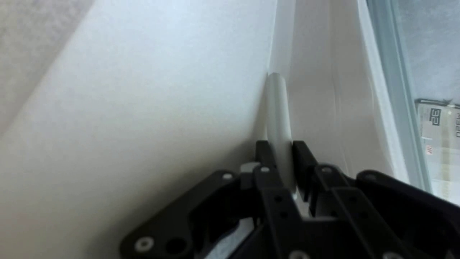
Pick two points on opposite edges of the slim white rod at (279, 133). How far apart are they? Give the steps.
Real span ≈ 1.5 cm
Endpoints: (267, 135), (291, 132)
Span in pixels = √((291 - 267)² + (135 - 132)²) = 24 px
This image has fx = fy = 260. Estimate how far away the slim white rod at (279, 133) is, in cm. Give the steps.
Depth = focal length × real span / span in pixels = 260 × 1.5 / 24 = 16.2 cm
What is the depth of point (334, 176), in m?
0.122
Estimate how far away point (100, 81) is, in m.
0.107
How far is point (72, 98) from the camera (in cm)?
10.1
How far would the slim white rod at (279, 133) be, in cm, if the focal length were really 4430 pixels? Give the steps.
Depth = focal length × real span / span in pixels = 4430 × 1.5 / 24 = 276.9 cm
